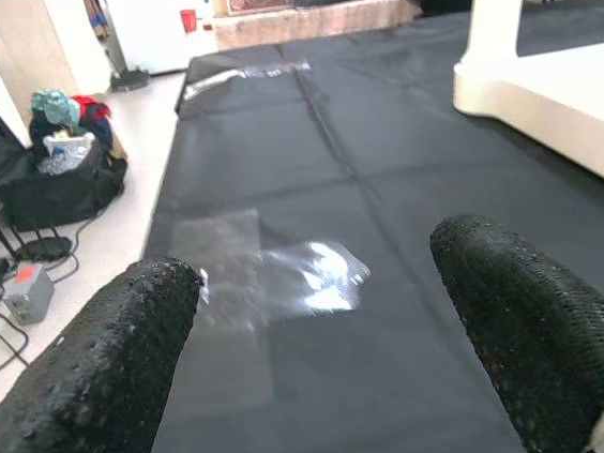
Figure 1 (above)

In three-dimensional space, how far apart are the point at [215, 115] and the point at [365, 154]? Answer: 20.5 cm
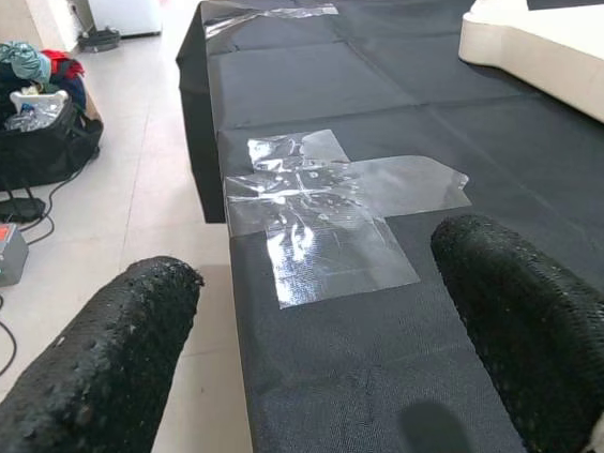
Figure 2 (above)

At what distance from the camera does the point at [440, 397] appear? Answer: 13.7 cm
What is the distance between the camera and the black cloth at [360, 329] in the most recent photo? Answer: 16.0 cm
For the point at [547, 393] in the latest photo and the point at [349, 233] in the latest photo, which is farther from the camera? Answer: the point at [349, 233] in the latest photo
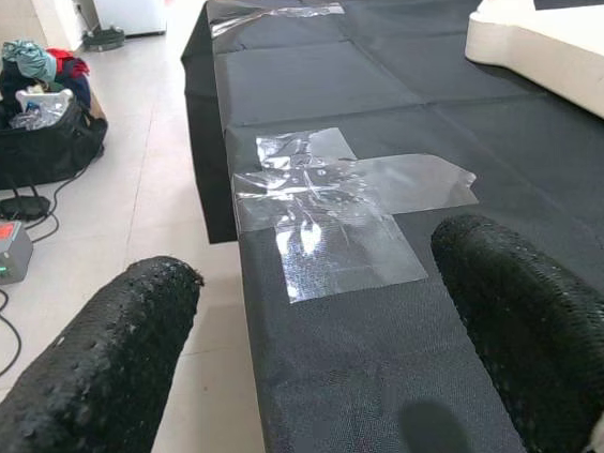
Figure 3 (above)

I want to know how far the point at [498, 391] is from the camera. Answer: 8.2 cm
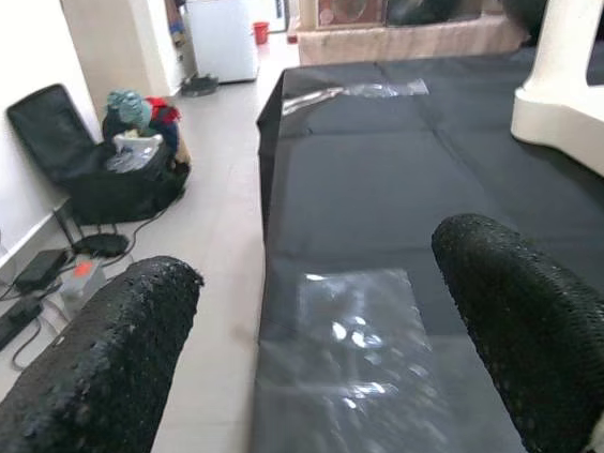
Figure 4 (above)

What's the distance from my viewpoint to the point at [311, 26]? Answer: 122.9 cm
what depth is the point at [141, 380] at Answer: 7.2 cm
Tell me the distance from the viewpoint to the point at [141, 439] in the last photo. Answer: 7.2 cm
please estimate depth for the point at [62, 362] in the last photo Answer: 6.0 cm
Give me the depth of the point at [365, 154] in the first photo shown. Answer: 36.1 cm
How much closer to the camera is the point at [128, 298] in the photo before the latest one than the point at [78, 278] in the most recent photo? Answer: 127.7 cm
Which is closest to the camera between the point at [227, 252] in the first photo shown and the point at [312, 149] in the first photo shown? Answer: the point at [227, 252] in the first photo shown
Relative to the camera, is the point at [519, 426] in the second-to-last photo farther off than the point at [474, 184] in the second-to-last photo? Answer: no
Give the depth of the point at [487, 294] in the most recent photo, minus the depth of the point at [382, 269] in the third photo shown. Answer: -10.4 cm
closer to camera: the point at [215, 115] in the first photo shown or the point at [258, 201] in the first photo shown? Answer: the point at [258, 201] in the first photo shown
